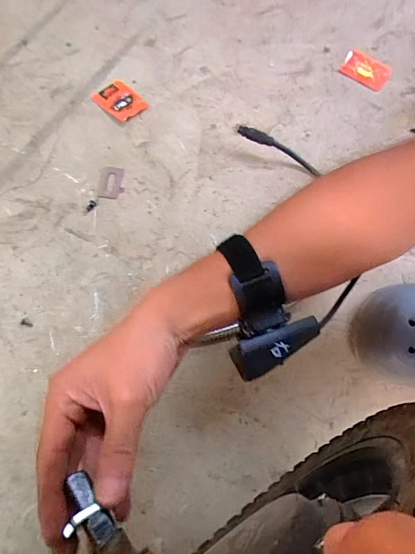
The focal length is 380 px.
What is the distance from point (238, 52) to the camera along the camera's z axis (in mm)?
590

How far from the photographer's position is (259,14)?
621mm

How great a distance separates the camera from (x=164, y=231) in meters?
0.480

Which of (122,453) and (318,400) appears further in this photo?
(318,400)

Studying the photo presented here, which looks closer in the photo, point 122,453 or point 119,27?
point 122,453

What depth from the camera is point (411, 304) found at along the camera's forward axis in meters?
0.411

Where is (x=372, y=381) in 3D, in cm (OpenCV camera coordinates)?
(18.4, 11.7, 42.9)

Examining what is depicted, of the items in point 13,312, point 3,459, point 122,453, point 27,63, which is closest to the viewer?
point 122,453

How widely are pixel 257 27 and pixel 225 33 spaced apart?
5.7 centimetres

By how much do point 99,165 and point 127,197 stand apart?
61 millimetres

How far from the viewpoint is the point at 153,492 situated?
0.388 meters

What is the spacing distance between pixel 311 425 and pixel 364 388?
0.073 metres

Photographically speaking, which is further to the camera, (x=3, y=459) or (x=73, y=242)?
(x=73, y=242)

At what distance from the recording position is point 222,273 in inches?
10.77

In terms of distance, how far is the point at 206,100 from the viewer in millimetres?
554

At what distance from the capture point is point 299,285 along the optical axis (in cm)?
28.7

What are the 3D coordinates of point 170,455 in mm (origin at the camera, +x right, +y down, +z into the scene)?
(-38, 185, 399)

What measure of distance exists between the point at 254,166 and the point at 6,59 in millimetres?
396

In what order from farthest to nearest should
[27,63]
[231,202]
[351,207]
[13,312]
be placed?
[27,63] → [231,202] → [13,312] → [351,207]

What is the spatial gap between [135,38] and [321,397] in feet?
1.884

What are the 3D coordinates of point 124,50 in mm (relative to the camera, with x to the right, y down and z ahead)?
(-126, -345, 578)

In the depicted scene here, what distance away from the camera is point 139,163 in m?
0.511

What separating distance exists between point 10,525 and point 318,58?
0.723 metres
